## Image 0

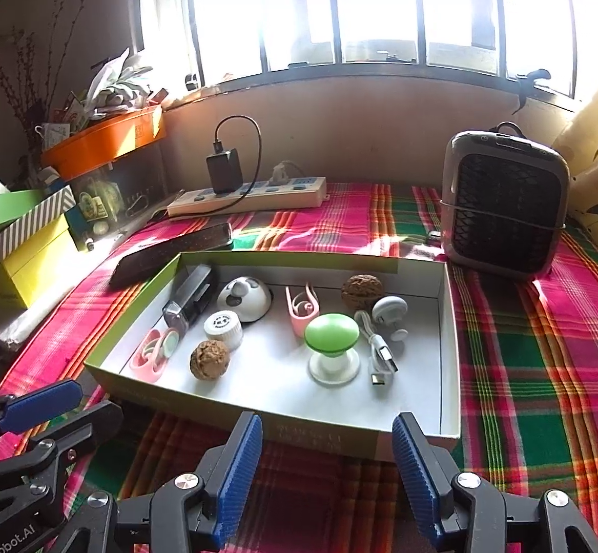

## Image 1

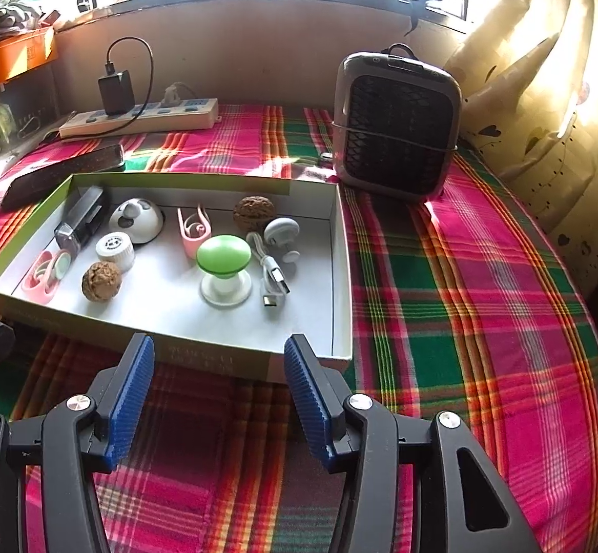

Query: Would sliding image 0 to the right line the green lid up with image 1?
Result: No
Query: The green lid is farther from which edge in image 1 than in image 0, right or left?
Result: Right
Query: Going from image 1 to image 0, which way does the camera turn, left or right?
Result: Left
